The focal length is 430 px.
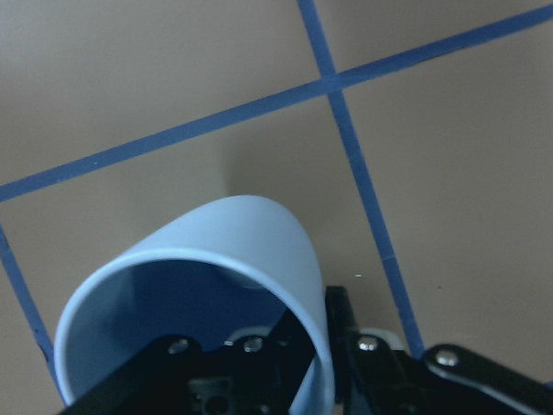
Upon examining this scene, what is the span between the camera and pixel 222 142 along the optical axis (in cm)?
28.1

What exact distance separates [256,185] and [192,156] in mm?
46

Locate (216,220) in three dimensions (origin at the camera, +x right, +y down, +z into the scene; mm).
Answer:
(-25, 5, 179)

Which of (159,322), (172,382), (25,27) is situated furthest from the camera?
(25,27)

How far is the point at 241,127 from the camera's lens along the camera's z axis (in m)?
0.281

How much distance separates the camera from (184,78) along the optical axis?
275 mm

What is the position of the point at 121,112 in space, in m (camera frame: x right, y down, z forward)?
(-0.099, -0.061, 0.275)

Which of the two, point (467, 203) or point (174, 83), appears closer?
point (174, 83)

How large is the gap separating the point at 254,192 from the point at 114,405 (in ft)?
0.657

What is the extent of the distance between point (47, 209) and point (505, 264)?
31.5cm

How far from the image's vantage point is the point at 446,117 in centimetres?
28.8

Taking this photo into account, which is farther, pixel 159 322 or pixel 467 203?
pixel 467 203

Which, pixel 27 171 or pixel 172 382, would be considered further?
pixel 27 171

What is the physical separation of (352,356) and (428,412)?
0.035 m

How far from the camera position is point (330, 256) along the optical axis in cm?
29.3

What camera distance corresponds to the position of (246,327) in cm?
22.5

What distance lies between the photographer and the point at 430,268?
11.80 inches

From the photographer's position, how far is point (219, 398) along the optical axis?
84 mm

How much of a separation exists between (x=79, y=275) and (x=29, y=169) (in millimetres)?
74

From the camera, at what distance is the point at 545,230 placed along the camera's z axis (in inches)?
11.88

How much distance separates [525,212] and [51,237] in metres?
0.322

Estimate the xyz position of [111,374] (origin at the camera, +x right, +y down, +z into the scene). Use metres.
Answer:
(-0.039, 0.039, 0.101)

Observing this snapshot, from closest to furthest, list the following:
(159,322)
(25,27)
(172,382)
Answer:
(172,382) → (159,322) → (25,27)
